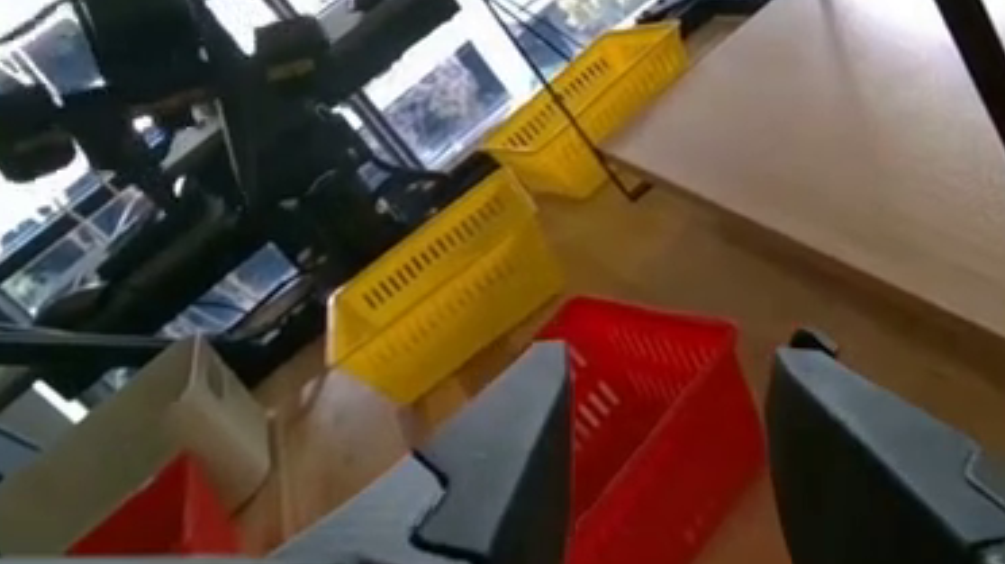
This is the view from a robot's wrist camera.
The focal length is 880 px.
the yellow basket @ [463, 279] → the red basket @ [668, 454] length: 9.9 inches
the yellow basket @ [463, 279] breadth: 5.6 inches
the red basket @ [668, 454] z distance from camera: 11.8 inches
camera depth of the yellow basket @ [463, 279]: 20.7 inches
